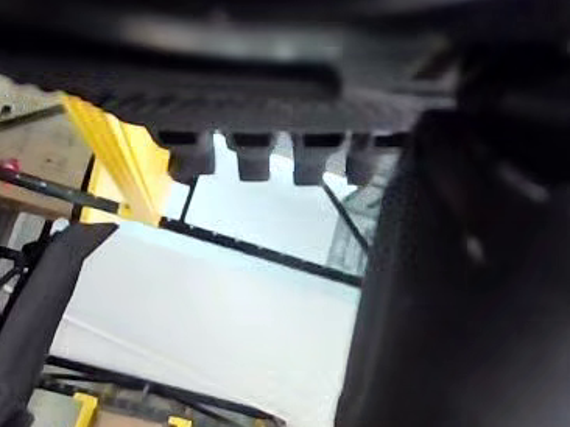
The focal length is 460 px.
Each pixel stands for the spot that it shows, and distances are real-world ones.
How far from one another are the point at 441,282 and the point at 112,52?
0.044 m

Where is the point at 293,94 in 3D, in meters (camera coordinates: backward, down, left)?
(-0.062, -0.016, -0.001)

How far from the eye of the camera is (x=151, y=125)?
0.084 meters

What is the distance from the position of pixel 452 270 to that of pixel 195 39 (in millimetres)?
37

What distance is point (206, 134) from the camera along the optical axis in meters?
0.098

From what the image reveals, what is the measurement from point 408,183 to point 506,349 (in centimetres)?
2.1

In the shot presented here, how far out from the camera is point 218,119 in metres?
0.076

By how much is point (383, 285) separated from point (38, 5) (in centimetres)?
4.8

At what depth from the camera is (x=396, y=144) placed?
0.333 ft

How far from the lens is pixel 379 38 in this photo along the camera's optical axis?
0.049 meters

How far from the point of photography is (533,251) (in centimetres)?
4.5

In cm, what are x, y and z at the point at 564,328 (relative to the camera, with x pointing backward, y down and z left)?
(-4.3, 1.1, -2.6)

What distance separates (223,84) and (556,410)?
2.00 inches

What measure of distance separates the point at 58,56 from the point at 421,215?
0.148 feet

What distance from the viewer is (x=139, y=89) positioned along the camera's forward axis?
63 mm

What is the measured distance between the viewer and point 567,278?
0.043 meters

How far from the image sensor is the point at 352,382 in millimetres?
61

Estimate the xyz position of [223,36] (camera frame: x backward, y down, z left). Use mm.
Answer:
(-51, -19, 7)
